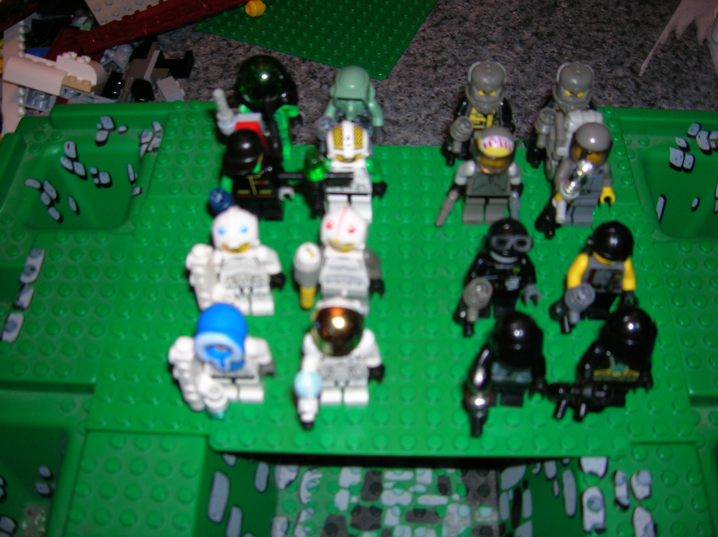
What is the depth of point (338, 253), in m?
0.212
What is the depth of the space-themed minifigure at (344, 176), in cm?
24.4
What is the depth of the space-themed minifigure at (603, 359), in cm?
19.8
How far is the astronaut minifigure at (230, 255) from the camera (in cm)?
22.1
